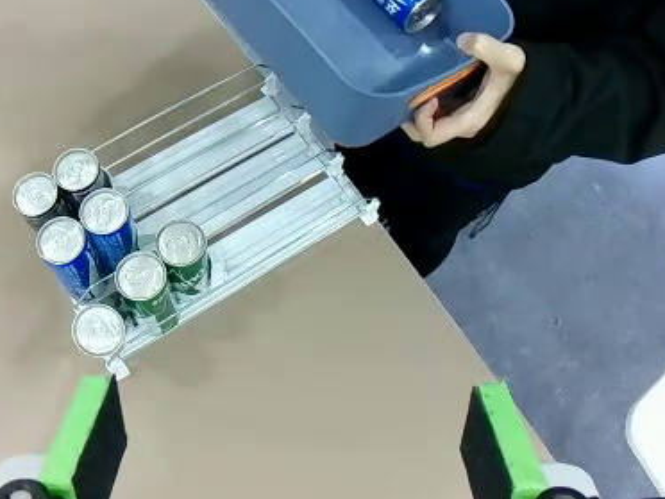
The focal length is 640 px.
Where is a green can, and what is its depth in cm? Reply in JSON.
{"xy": [143, 279], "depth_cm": 62.1}
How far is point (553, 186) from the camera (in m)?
1.899
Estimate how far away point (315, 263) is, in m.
0.786
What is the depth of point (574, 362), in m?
1.691
